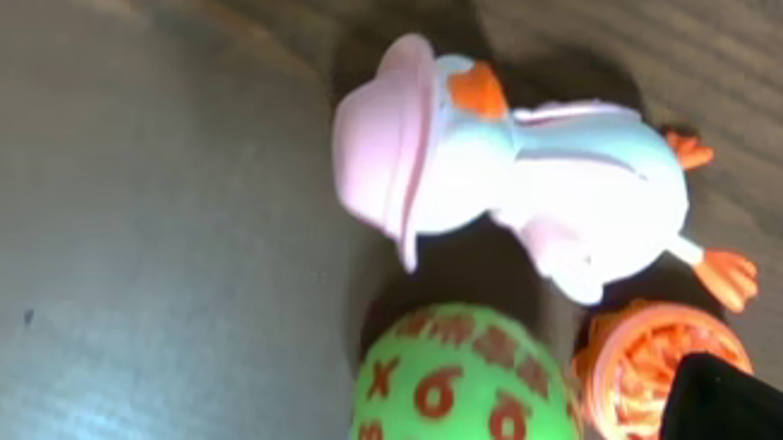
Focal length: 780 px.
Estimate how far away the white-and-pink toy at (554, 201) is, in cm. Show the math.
Real size ~ 13.4 cm
Opposite edges: (334, 124), (756, 272)
Size in pixels = sqrt((756 - 334)**2 + (272 - 124)**2) = 447 px
Depth = focal length * real size / size in pixels = 780 * 13.4 / 447 = 23.4 cm
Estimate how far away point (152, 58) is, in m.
0.262
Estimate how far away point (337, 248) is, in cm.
26.2
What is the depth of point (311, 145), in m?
0.263
